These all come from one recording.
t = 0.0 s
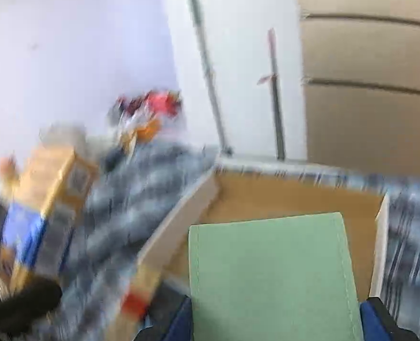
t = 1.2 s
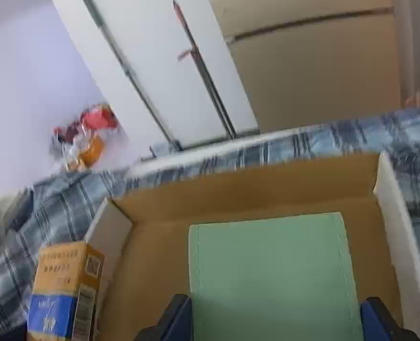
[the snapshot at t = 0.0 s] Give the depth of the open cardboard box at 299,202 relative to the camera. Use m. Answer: 0.371
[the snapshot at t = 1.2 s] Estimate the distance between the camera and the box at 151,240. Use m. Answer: 0.259
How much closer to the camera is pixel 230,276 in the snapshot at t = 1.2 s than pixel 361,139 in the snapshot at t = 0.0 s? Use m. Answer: 0.876
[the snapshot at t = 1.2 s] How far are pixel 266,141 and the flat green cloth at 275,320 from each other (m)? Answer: 0.224
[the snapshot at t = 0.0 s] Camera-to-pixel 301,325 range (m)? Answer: 0.097
